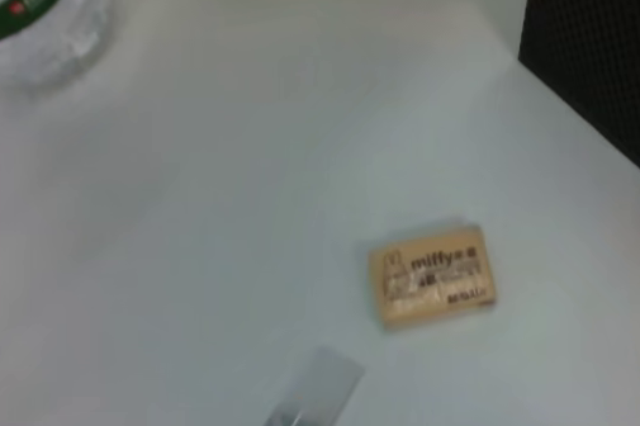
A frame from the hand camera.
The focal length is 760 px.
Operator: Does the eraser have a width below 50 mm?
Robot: yes
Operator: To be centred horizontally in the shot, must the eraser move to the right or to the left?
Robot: left
